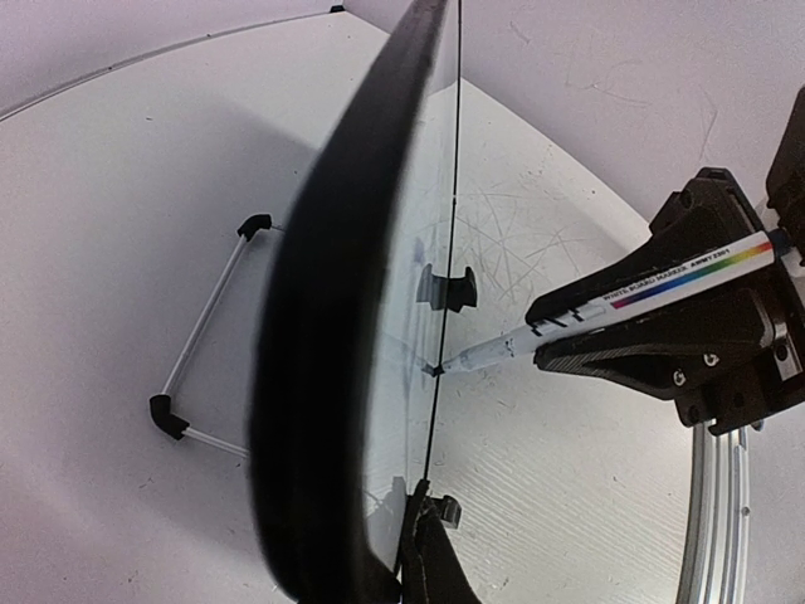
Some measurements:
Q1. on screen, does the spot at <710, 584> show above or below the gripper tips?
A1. Below.

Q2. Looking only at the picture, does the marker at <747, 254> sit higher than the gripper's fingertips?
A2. Yes.

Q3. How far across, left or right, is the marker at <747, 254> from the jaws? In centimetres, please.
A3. Right 11.1 cm.

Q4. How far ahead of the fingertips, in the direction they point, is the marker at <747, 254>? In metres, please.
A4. 0.035 m.

